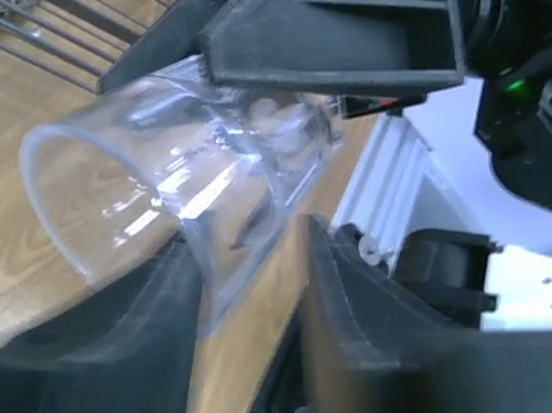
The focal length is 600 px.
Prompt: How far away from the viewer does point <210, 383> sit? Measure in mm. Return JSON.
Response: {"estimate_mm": 413}

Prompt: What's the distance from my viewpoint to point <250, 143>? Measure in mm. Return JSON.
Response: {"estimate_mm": 141}

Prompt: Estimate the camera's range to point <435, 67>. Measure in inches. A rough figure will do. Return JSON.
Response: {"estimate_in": 7}

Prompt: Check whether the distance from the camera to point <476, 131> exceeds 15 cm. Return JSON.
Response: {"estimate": true}

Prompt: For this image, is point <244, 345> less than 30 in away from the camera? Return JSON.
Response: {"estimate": true}

